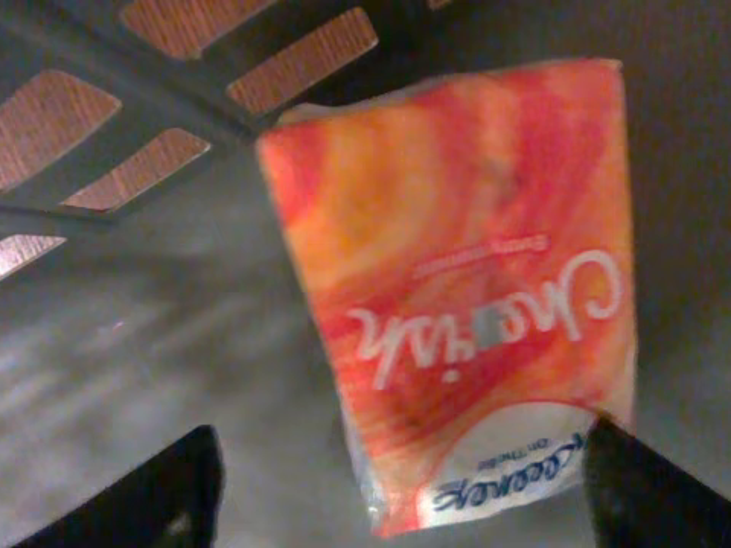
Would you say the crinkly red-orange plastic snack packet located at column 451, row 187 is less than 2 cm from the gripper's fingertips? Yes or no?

No.

